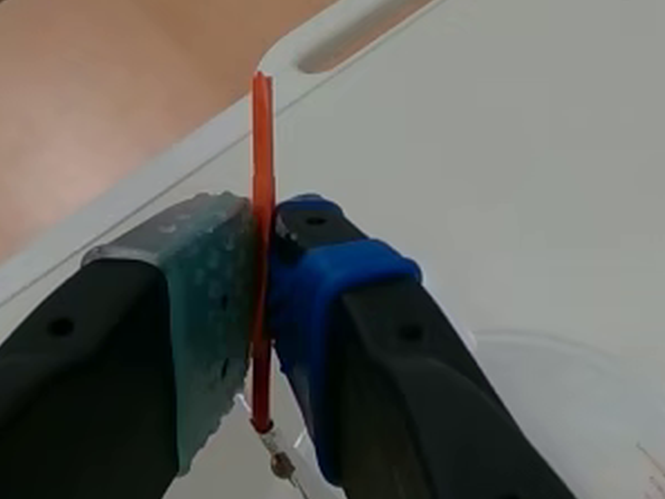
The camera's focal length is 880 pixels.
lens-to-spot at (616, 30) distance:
34.8 centimetres
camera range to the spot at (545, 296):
29.8 centimetres
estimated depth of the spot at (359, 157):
34.2 centimetres
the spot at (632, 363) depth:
28.0 centimetres
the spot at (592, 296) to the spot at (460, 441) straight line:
23.3 centimetres
